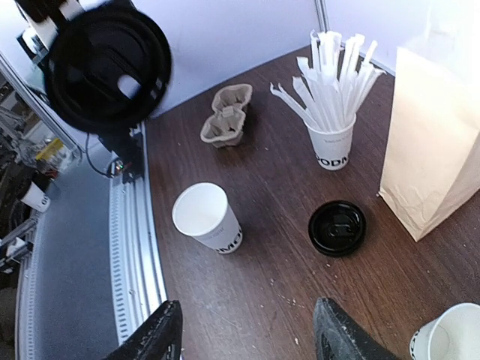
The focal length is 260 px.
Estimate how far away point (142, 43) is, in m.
0.148
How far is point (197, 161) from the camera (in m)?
0.591
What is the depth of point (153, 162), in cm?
64.6
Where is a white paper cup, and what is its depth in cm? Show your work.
Position in the image: (202, 214)
Edge pixels: (198, 240), (224, 192)
Size in pixels = sqrt((224 - 198)^2 + (240 - 192)^2) = 55 px
Actual size: about 7.8 cm
Depth = focal length * actual size / size in pixels = 260 * 7.8 / 55 = 36.9 cm
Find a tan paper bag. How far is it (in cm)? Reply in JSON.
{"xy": [430, 175], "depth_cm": 23.7}
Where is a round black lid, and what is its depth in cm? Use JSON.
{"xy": [112, 44], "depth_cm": 14.1}
